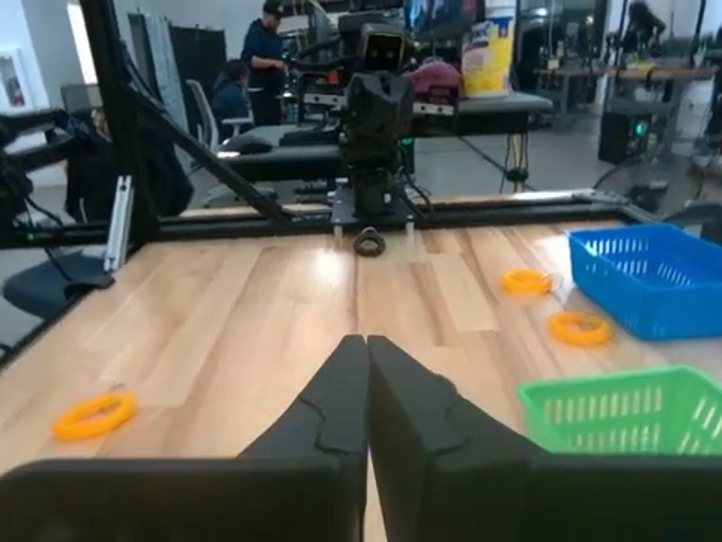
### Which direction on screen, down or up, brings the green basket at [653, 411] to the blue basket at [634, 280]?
up

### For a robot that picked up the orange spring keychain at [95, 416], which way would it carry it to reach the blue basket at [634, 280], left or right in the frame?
right

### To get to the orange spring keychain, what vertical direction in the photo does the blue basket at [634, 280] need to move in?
down

